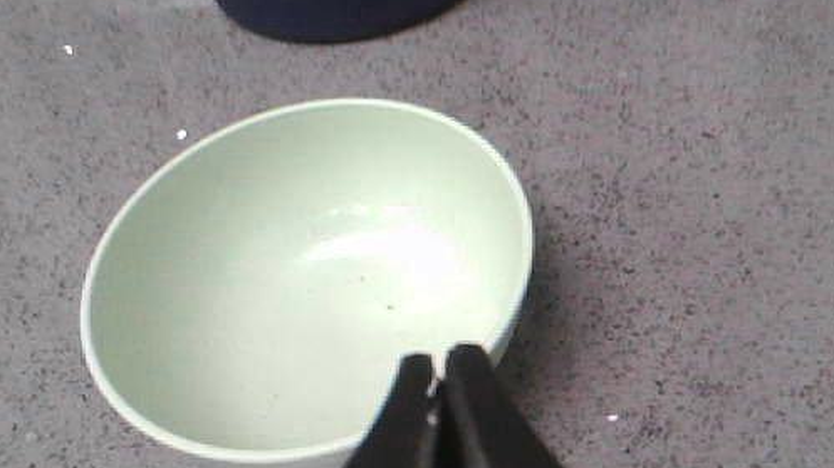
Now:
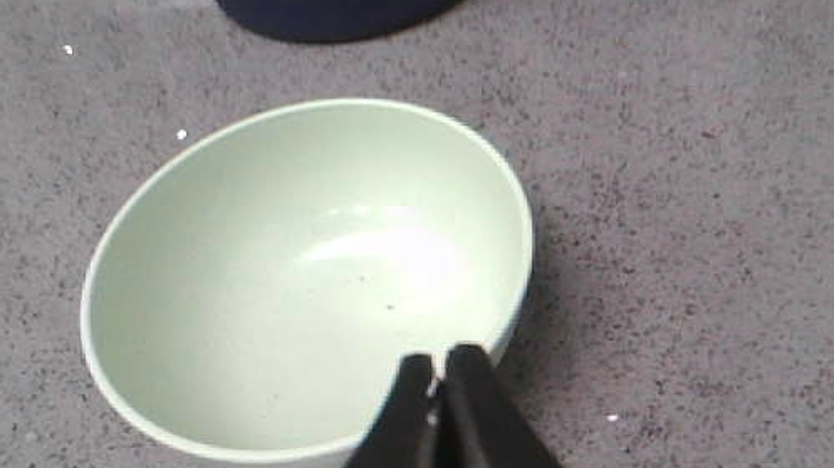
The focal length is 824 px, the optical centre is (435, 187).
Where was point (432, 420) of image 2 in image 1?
on the gripper
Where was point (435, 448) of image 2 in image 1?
on the gripper
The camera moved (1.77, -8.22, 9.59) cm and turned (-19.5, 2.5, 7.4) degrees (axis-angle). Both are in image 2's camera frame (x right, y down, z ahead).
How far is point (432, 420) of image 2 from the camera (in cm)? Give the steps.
Match in image 1: it moves with the camera, so can't triangulate
Depth ≈ 9.2 cm
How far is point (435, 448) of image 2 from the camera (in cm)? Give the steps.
Match in image 1: it moves with the camera, so can't triangulate
Depth ≈ 8.8 cm
